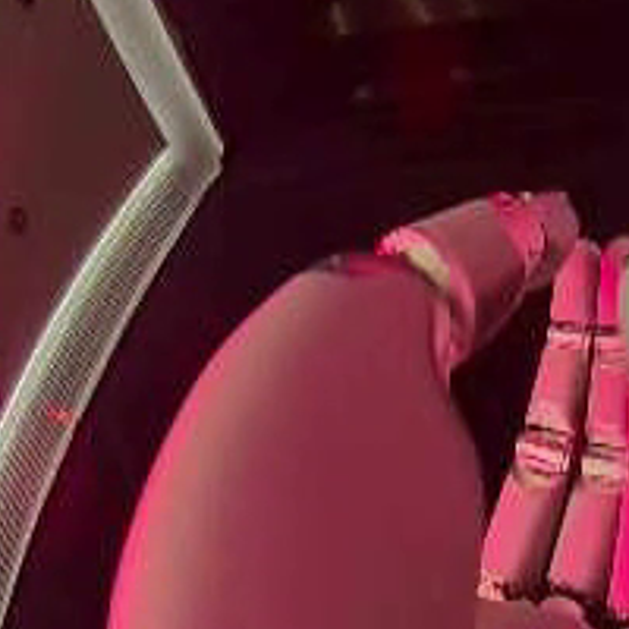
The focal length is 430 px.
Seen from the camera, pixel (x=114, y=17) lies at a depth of 1.486m.
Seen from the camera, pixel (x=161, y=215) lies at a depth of 1.636m.
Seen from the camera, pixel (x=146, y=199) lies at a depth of 1.591m.
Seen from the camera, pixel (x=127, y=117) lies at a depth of 1.553m.
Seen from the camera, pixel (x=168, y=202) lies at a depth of 1.660m.
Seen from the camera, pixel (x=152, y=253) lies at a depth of 1.603m.
